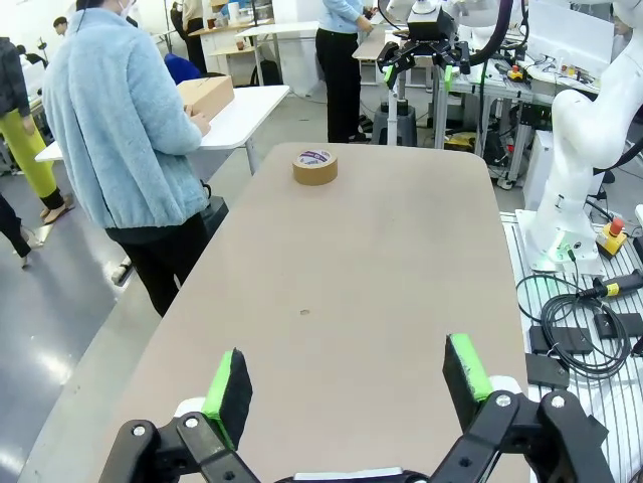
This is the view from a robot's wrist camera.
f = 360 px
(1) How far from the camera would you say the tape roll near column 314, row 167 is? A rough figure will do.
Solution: 84 centimeters
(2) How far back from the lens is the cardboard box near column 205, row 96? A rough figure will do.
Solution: 122 centimeters
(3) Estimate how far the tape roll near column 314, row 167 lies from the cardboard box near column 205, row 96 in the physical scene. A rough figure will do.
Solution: 67 centimeters
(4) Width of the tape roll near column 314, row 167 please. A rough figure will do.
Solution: 11 centimeters
